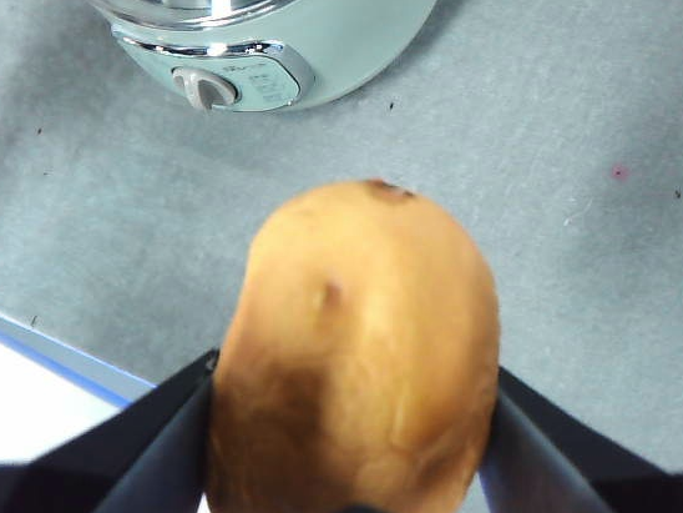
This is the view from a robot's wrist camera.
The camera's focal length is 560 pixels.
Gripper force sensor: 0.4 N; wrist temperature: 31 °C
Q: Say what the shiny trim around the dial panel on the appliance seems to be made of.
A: Chrome or chrome-look plastic
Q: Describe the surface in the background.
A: It is a grey, slightly mottled surface with a few small dark specks and a pinkish-red spot.
Q: Depth reading at point (26, 28)? Reply in plain English.
A: The z-distance from the camera to point (26, 28) is 50.3 centimetres.
Q: am i right that the pot at (318, 30) is further from camera than the potato at (355, 368)
True or false?
A: True.
Q: At what distance from the camera does point (626, 114) appear? Reply in plain English.
A: Point (626, 114) sits 36.9 centimetres from the camera.
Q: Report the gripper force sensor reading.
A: The gripper force sensor reads 0.4 N.
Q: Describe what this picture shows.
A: A rounded orange-brown object that looks like a potato is held close to the camera between dark gripper fingers, with part of a pale green appliance with a dial behind it.
